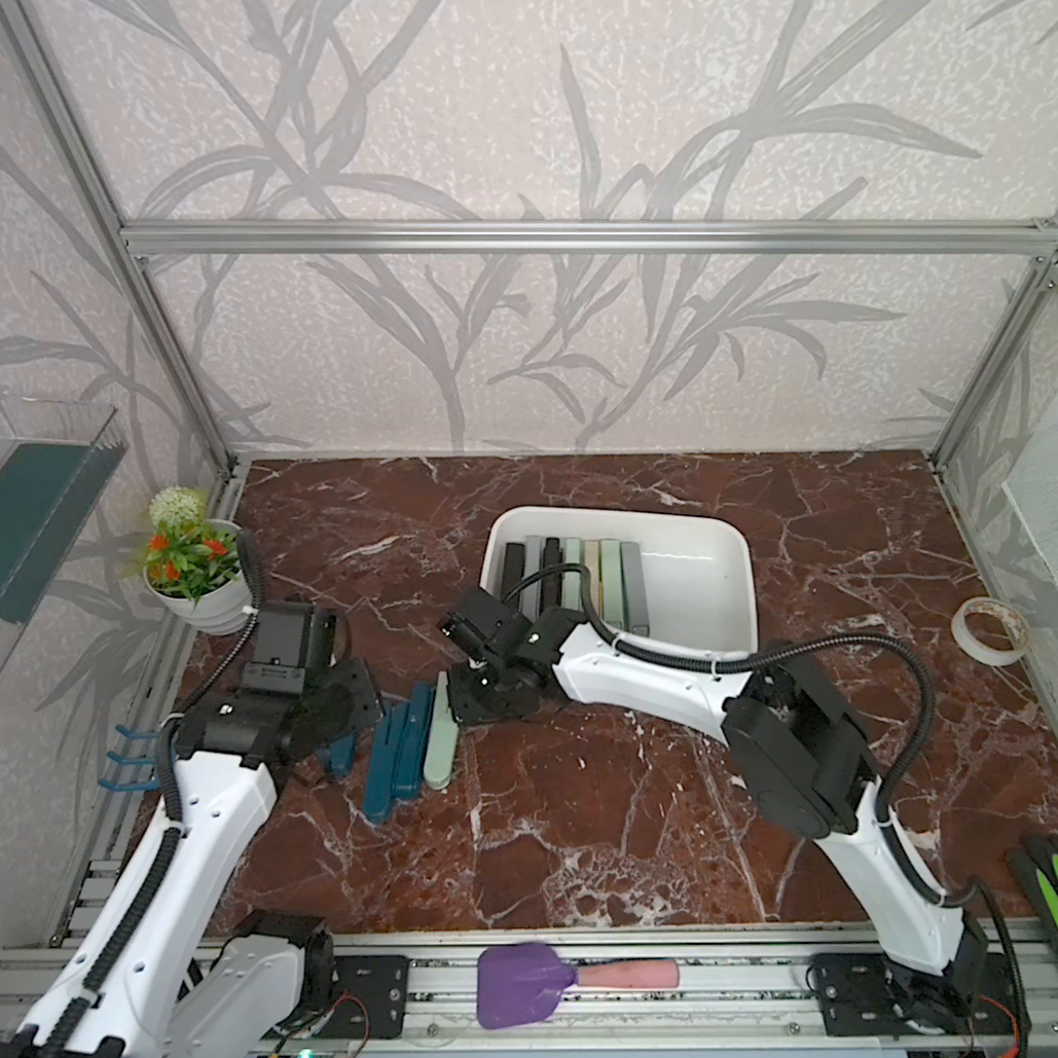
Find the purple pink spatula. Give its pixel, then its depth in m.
(519, 984), 0.747 m
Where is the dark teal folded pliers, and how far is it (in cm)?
(394, 732), 91.2 cm
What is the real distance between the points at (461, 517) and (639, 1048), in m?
0.703
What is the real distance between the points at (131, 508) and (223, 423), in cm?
23.3
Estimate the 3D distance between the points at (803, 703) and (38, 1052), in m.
0.524
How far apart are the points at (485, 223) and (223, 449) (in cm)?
59.5
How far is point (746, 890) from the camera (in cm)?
81.7
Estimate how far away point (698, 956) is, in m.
0.786
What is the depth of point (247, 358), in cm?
112.0
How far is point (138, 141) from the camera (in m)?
0.884
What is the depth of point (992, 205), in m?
0.953
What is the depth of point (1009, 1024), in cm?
71.7
